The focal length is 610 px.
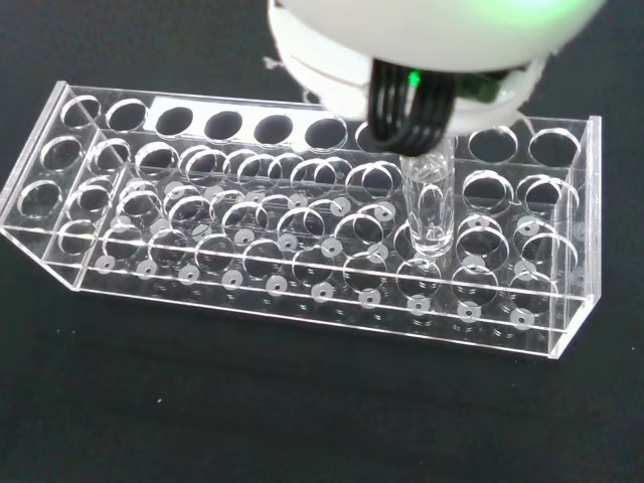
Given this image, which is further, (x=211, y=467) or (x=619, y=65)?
(x=619, y=65)

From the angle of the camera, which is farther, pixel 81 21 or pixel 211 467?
pixel 81 21

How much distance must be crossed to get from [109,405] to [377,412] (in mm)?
126

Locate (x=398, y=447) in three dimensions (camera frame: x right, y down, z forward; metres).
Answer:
(0.032, 0.089, 0.267)

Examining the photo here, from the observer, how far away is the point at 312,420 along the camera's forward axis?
0.277 meters

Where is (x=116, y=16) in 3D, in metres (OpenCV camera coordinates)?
(-0.139, -0.151, 0.414)

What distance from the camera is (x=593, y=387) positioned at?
26.9 cm

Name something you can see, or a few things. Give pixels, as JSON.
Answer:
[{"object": "clear test tube", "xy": [430, 207]}]

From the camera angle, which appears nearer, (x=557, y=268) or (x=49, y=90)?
(x=557, y=268)

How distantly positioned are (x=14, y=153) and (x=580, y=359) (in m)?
0.331

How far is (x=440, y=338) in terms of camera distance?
286mm

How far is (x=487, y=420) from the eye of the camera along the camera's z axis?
0.268 m

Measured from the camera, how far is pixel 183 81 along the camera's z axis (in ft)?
1.251

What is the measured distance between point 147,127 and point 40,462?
163mm

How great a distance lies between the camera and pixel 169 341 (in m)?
0.302

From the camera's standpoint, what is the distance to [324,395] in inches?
11.07

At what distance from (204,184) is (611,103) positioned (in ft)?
0.735

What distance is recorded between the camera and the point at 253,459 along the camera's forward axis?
27.2 cm
